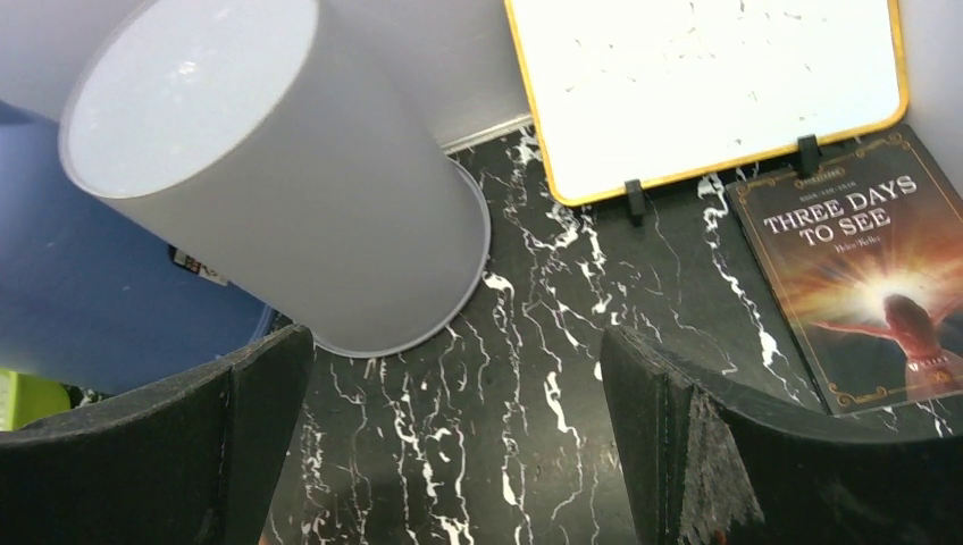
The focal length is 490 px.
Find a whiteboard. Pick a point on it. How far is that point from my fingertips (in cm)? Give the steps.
Where the fingertips would meet: at (454, 334), depth ≈ 14.9 cm
Whiteboard: at (680, 87), depth ≈ 43.0 cm
Forward = object depth - fingertip depth = 43.0 - 14.9 = 28.1 cm
Right of the fingertips ≈ 18.3 cm
Down from the fingertips ≈ -18.3 cm
Distance = √(forward² + right² + down²) = √(28.1² + 18.3² + (-18.3)²) = 38.2 cm
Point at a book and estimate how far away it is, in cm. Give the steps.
Pixel: (854, 227)
Edges: (831, 157), (918, 402)
Apparent span = √((918 - 831)² + (402 - 157)²) = 260 px
Actual span ≈ 20.7 cm
Distance = focal length × actual span / apparent span = 490 × 20.7 / 260 = 39.0 cm
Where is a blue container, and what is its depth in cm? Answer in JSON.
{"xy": [115, 318], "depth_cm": 41.5}
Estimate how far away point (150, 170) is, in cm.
27.5
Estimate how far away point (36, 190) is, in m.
0.357
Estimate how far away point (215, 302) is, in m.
0.491
